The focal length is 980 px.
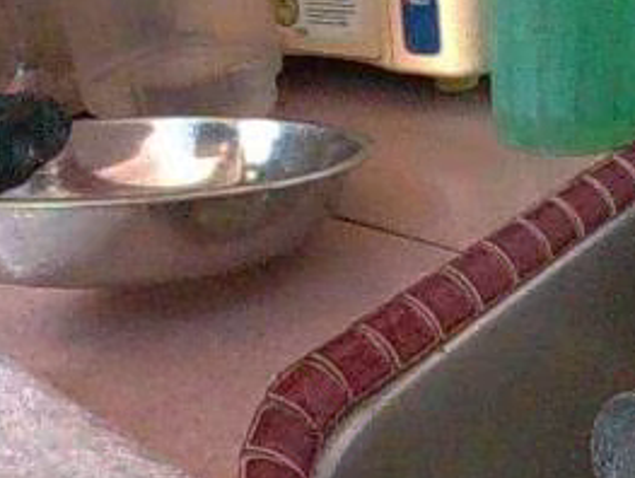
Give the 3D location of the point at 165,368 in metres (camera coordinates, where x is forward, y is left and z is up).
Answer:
(0.270, 0.043, -0.037)

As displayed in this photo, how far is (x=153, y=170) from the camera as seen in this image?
368 millimetres

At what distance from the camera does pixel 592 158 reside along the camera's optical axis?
36.3cm

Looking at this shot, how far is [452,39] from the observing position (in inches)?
15.26

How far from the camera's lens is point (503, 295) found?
0.30m

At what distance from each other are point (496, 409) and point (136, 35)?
0.766ft

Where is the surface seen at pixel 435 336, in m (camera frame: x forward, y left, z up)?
(0.284, -0.034, -0.029)

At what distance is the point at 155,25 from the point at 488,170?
162 mm

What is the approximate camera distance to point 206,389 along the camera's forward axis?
257 millimetres

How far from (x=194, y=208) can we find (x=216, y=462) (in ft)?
0.23

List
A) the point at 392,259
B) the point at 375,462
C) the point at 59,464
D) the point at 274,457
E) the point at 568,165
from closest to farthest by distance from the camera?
the point at 59,464
the point at 274,457
the point at 375,462
the point at 392,259
the point at 568,165

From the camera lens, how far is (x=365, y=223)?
13.16 inches

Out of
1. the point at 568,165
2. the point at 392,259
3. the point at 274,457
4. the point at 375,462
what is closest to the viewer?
the point at 274,457

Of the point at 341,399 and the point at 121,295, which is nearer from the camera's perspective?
the point at 341,399

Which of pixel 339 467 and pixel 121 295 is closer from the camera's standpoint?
pixel 339 467

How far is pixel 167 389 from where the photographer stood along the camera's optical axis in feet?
0.85

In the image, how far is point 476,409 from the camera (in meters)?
0.30

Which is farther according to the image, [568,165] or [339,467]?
[568,165]

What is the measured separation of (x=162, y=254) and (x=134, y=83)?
19.1 cm

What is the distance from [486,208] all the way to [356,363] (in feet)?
0.30

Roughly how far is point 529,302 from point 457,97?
0.14m

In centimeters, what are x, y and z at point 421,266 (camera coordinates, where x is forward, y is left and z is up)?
(30.6, -3.1, -0.9)

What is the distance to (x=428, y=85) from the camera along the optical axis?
44.8 cm
